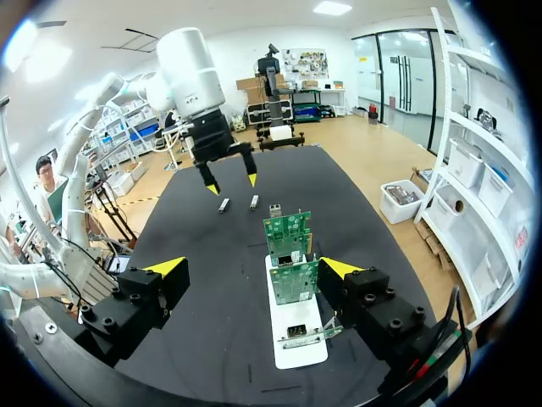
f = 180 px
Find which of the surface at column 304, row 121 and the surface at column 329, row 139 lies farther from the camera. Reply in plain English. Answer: It would be the surface at column 304, row 121.
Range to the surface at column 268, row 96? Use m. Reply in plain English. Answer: It's about 2.06 metres away.
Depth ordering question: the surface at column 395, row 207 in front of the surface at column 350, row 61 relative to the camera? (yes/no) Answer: Yes.
